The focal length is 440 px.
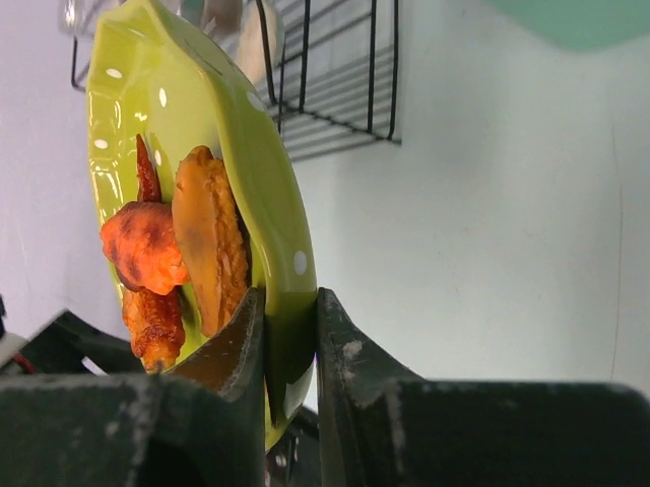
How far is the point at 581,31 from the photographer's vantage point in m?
0.353

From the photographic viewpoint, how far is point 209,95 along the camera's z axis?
12.3cm

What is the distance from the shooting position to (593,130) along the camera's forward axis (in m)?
0.344

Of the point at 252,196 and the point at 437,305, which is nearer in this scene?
the point at 252,196

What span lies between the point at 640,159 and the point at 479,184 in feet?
0.395

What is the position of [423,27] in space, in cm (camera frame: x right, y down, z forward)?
(10.3, -22.8, 46.9)

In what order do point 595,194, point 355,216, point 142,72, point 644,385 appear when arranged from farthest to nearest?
point 355,216
point 595,194
point 644,385
point 142,72

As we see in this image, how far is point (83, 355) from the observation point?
40.8cm

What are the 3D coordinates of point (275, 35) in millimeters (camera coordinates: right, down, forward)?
(-48, -200, 416)

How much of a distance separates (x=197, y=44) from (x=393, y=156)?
374mm

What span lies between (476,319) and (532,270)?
6.6 cm

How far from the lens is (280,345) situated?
4.53 inches

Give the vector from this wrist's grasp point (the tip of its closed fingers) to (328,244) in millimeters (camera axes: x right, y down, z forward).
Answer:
(14, -17, 410)

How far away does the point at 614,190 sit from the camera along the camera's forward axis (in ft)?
1.089

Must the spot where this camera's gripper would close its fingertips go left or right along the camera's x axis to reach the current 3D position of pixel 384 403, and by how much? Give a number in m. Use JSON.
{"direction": "right", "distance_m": 0.017}

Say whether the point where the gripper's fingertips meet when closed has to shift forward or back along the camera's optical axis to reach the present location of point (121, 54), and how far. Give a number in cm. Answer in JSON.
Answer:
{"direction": "forward", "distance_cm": 3.4}

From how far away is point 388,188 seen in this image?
49.2 cm

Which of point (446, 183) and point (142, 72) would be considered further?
point (446, 183)

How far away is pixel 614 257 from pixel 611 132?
0.092 metres

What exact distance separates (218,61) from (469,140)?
1.105 ft

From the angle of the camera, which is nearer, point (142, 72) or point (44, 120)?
point (142, 72)

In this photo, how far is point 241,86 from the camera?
12.7cm

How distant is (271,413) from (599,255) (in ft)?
1.021

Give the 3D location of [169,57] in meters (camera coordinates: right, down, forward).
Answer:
(-0.061, -0.073, 0.167)

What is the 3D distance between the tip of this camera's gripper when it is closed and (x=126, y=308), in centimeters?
9.7

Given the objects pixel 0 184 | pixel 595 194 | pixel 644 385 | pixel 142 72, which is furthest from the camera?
pixel 0 184

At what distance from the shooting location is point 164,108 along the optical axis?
0.604 feet
